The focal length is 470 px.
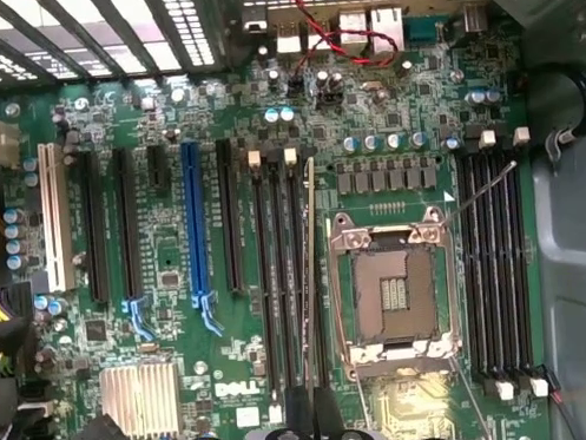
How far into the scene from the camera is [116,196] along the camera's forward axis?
274 mm

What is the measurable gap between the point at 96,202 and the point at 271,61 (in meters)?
0.136

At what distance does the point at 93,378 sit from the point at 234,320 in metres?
0.093

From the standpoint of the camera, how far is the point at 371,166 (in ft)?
0.938

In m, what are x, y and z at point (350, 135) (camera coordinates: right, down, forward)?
(0.035, -0.052, 0.287)

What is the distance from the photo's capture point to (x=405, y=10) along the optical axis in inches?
10.37

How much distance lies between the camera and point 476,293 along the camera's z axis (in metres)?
0.287

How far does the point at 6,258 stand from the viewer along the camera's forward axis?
0.275m

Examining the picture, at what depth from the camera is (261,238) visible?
11.06 inches

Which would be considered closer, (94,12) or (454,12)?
(94,12)

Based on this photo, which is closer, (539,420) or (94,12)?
(94,12)

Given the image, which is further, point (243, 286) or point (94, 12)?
point (243, 286)

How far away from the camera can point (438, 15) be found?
27.6cm

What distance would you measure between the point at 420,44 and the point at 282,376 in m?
0.220

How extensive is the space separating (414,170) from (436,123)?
0.034m

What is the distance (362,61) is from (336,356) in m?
0.179

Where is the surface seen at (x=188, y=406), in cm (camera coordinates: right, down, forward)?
(-6.4, 11.4, 27.9)

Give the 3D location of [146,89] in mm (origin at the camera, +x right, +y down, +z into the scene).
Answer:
(-89, -80, 281)

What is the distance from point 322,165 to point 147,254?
0.119 metres

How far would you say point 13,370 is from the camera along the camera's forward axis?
0.247m

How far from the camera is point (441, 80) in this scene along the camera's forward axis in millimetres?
290
